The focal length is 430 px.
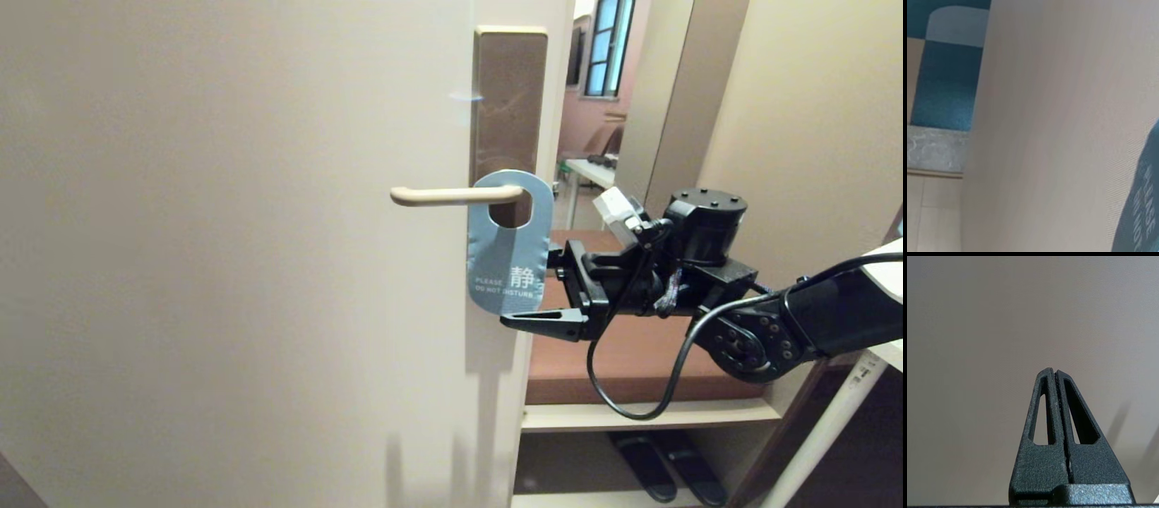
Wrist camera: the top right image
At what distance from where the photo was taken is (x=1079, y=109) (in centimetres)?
35.2

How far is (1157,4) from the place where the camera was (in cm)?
24.7

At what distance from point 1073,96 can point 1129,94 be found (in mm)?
105

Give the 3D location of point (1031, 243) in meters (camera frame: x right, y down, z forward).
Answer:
(-0.002, 0.128, 0.456)

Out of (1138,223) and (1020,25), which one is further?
(1020,25)

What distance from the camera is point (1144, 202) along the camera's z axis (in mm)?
156

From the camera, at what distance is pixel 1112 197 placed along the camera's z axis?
0.273 metres

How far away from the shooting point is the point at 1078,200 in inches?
13.11

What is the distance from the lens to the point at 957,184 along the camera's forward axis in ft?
4.570

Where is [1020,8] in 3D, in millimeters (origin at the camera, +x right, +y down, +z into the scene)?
(-20, -171, 644)

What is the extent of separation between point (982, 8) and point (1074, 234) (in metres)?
2.567

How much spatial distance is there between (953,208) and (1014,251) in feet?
2.658

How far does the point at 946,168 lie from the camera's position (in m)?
1.480

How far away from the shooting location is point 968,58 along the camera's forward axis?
85.96 inches

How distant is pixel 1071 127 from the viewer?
0.365 m

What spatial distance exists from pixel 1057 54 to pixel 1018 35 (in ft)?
0.757

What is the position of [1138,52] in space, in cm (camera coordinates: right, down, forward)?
(6.2, -4.3, 26.3)

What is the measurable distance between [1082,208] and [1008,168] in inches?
12.12

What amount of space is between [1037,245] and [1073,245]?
10.6 cm
